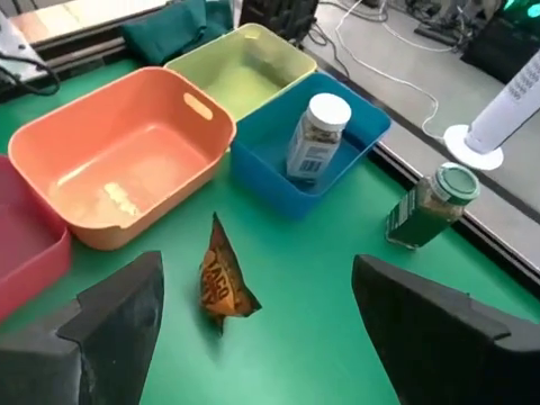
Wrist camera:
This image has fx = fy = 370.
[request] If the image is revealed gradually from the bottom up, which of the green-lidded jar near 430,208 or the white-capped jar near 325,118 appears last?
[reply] the white-capped jar
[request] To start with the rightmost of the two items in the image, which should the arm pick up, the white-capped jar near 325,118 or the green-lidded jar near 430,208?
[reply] the green-lidded jar
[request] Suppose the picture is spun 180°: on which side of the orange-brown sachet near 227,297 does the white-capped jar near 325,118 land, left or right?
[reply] left
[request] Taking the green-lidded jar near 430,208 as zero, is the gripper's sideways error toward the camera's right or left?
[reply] left
